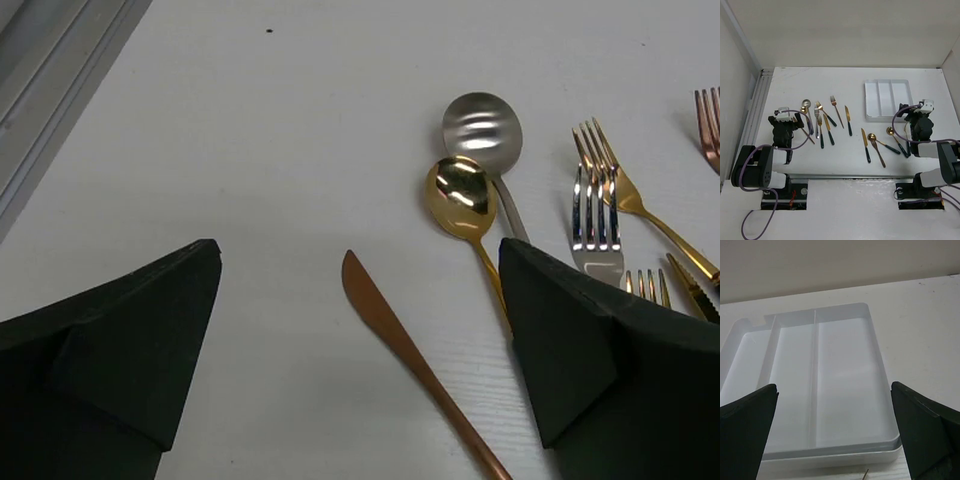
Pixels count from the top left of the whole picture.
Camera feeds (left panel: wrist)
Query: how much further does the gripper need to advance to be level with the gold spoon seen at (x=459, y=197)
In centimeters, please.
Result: Around 7.0 cm.
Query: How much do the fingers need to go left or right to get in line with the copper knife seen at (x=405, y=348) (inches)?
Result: Right 0.8 in.
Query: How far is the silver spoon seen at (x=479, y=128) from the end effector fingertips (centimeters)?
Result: Around 14.4 cm.
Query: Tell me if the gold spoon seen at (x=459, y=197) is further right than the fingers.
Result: Yes.
